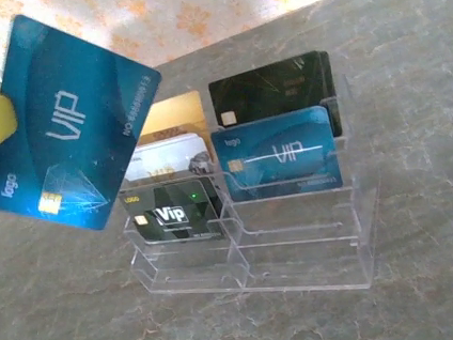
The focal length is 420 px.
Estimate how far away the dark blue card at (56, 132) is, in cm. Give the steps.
True size ~ 7.6 cm
Edges: (26, 215), (89, 43)
Size in pixels = sqrt((89 - 26)**2 + (215 - 43)**2) = 183 px
Distance from the camera = focal length * true size / size in pixels = 420 * 7.6 / 183 = 17.4 cm
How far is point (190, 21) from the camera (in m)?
0.619
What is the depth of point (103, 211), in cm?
19.4
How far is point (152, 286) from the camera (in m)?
0.375
